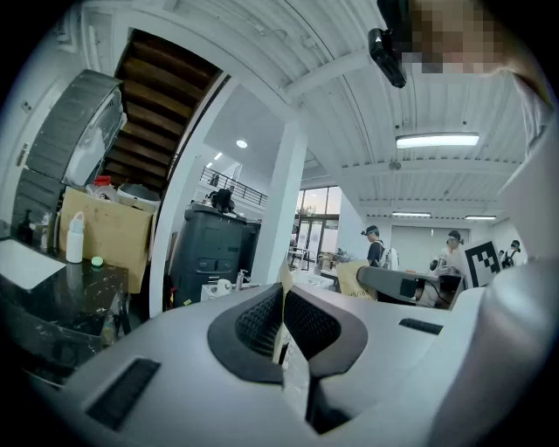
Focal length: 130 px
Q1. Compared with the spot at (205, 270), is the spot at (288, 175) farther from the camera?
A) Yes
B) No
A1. A) Yes

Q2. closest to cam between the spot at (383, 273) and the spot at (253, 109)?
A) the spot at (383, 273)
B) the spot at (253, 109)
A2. A) the spot at (383, 273)

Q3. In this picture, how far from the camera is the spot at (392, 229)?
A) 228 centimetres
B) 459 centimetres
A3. B) 459 centimetres

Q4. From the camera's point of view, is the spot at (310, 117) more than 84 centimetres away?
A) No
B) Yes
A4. B) Yes

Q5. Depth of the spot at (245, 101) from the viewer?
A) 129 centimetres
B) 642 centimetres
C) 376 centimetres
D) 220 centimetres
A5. C) 376 centimetres

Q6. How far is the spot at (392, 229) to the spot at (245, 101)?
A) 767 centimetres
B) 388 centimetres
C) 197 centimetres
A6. A) 767 centimetres

